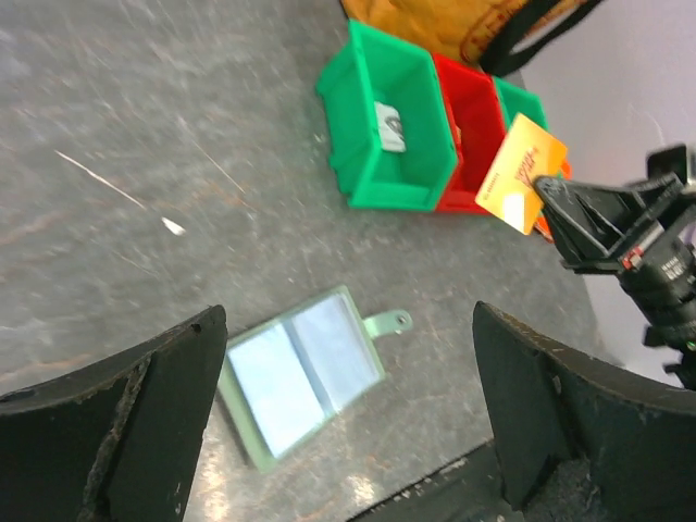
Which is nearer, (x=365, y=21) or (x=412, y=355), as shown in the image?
(x=412, y=355)

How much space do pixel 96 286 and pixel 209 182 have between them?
12.7 centimetres

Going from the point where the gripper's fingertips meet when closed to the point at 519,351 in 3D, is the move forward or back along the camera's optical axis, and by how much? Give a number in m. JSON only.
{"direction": "back", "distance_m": 0.040}

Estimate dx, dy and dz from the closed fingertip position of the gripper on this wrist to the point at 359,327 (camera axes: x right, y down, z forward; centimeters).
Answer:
(0.7, 4.5, 27.3)

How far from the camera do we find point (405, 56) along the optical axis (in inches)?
18.70

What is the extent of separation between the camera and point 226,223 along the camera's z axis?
376mm

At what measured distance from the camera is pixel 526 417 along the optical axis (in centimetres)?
10.5

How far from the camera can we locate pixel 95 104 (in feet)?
1.096

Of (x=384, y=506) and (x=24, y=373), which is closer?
(x=24, y=373)

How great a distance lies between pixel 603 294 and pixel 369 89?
594 mm

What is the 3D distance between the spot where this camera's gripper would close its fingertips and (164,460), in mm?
71

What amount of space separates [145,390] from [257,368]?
0.261 meters

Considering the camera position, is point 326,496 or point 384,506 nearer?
point 326,496

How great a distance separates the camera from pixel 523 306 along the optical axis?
2.017ft

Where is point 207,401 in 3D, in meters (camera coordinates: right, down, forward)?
(-0.045, 0.042, 0.129)

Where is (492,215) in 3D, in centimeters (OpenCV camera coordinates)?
(20.2, -6.8, 62.5)

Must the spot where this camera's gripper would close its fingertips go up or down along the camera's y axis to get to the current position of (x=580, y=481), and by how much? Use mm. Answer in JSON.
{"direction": "down", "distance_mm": 22}

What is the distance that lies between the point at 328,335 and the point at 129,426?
0.313 metres

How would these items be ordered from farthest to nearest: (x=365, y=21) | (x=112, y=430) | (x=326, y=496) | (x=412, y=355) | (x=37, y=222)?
(x=365, y=21) > (x=412, y=355) > (x=326, y=496) > (x=37, y=222) > (x=112, y=430)

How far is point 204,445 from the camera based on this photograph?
12.61 inches

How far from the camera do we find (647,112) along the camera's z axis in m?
0.698

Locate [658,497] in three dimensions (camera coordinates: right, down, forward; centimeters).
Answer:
(4.5, 3.5, 6.2)

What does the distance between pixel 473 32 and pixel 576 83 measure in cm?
34.2

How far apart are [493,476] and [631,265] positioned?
0.301 meters

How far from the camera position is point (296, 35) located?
0.482 meters

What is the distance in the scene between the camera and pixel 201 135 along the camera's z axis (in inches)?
15.03

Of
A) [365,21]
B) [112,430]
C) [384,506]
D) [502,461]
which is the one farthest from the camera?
[365,21]
